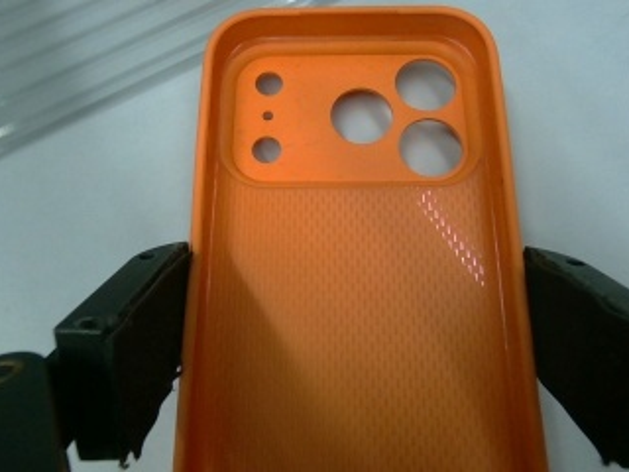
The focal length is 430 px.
Q: Camera distance of the spot at 181,335, in cm? Just the number.
A: 8.3
Q: If I'm looking through this camera, how far away is the spot at 480,185, in cm? Just the number.
A: 9.3
Q: Compare the spot at 219,219 with the spot at 69,219: which one is closer to the camera?
A: spot at 219,219
Q: how far apart the spot at 480,185 and the spot at 272,396
Measure in cm. Just the number.
A: 6.2
Q: I want to know how far the spot at 352,219 is from the camera. Measure in cm. Just the number.
A: 9.3
